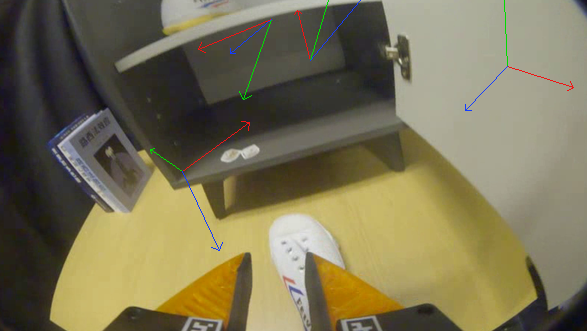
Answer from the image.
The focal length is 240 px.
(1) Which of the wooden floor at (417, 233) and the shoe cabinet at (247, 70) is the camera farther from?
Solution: the shoe cabinet
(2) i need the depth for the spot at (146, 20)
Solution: 28.1 cm
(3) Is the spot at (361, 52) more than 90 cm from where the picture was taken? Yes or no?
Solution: no
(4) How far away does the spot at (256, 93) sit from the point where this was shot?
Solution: 55.0 cm
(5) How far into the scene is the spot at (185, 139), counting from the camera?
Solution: 37.6 cm
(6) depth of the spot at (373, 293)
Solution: 9.3 cm
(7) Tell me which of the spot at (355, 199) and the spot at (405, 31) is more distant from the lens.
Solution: the spot at (355, 199)
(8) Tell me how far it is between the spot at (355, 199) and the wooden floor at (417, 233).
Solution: 12.3 cm
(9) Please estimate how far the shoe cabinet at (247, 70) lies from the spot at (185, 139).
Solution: 26.9 cm
